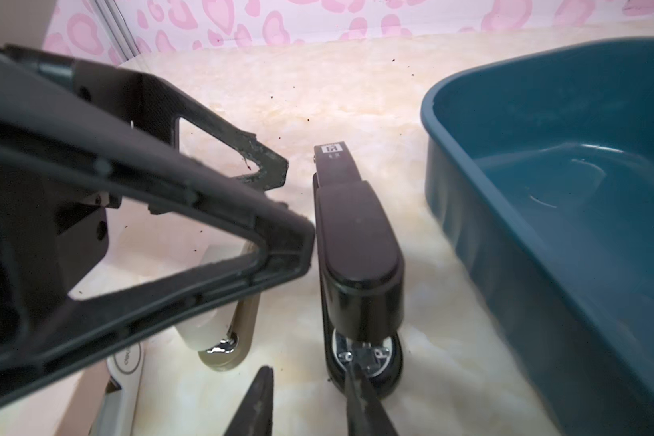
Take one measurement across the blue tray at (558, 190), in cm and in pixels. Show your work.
True span ≈ 18.3 cm
Edges: (557, 50), (557, 422)
Apparent span = 422 − 50 = 372 px
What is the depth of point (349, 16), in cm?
46.0
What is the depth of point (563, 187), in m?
0.174
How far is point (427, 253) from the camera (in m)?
0.163
